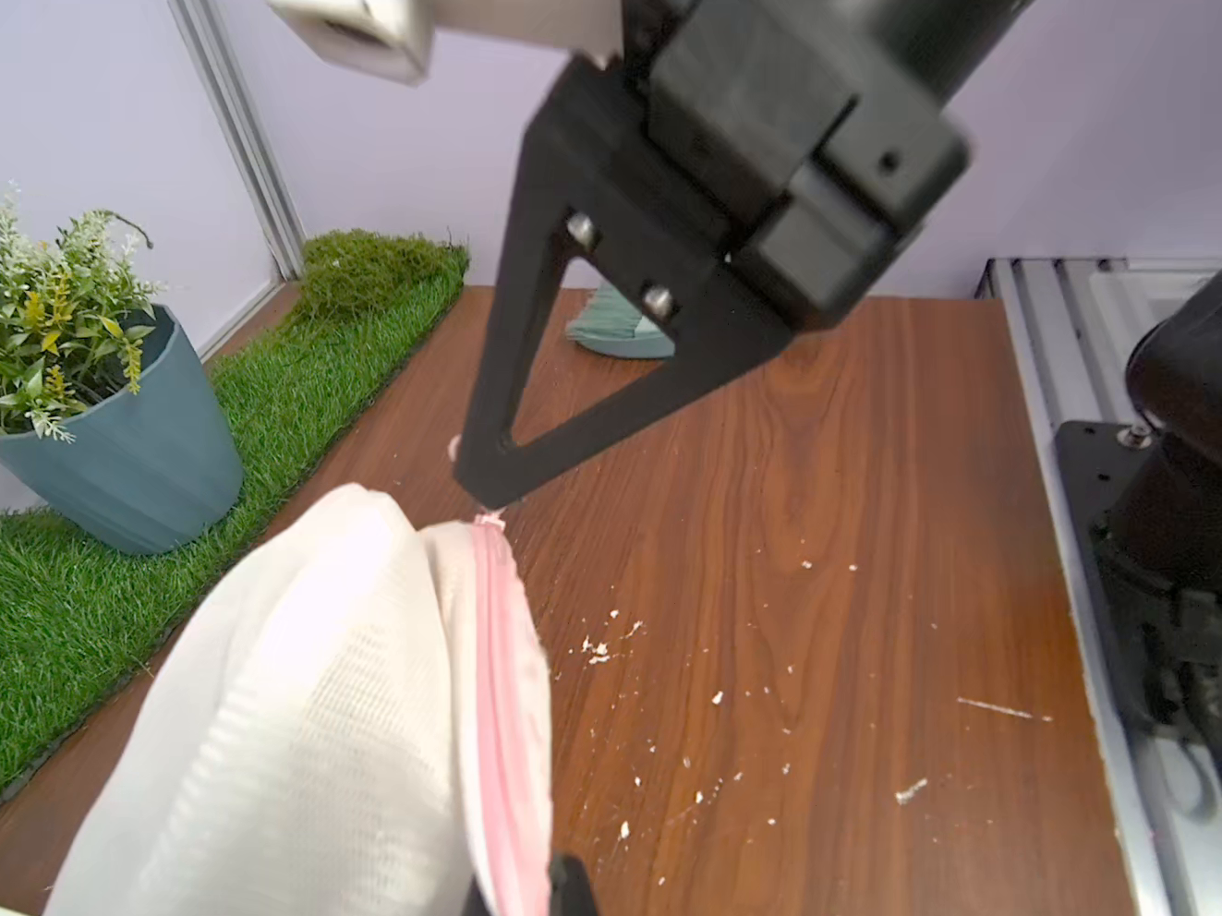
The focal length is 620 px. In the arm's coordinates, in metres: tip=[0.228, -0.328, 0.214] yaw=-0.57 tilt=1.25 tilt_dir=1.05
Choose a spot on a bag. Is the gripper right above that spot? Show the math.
Bag: pixel (309, 729)
Where the gripper would land: (525, 871)
Error right in the picture ≈ -0.031 m
Error up in the picture ≈ 0.016 m
Picture right, in the arm's axes = (cos(yaw), sin(yaw)) = (cos(-0.57), sin(-0.57)) = (0.842, -0.540)
Picture up, in the arm's axes = (-sin(yaw), cos(yaw)) = (0.540, 0.842)
Move = error right × picture right + error up × picture up = -0.031 × (0.842, -0.540) + 0.016 × (0.540, 0.842) = (-0.017, 0.030) m
Goal = tip + move = (0.228, -0.328) + (-0.017, 0.030) = (0.211, -0.298) m
Length of the move = √((-0.017)² + 0.030²) = 0.034 m
Lined up (within 0.02 m)? 0.034 ≥ 0.02, so no
